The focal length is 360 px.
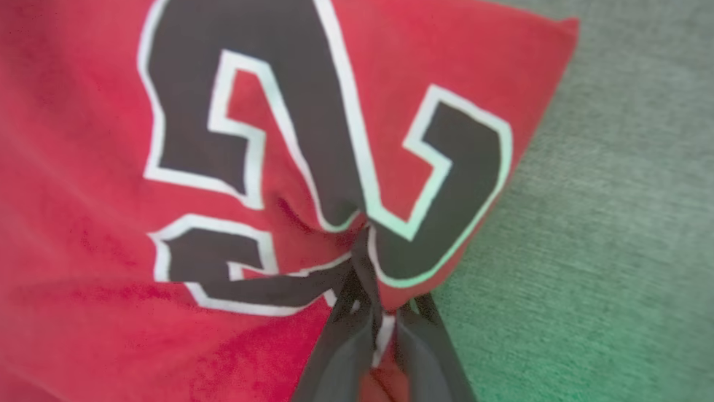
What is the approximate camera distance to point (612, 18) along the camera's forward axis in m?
0.09

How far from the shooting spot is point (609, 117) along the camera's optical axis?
0.09 metres

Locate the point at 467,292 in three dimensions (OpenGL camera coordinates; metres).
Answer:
(0.029, -0.024, -0.093)

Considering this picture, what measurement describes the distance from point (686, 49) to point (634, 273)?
2.27 inches

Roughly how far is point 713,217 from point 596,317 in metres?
0.04

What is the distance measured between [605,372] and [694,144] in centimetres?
6.1

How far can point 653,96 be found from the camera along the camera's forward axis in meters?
0.08

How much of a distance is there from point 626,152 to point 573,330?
0.05 metres

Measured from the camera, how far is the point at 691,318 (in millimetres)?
80

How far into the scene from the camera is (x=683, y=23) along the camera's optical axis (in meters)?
0.08

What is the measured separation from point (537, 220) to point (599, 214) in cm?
1.5

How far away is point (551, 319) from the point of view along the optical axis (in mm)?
88

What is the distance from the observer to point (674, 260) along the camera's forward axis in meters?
0.08

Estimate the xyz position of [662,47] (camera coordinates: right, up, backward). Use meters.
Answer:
(0.077, 0.039, -0.083)

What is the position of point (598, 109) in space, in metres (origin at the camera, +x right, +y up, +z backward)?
(0.061, 0.023, -0.086)

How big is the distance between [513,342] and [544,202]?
0.122ft

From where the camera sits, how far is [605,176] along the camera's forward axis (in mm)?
85

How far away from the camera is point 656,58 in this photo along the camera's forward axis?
0.08 m
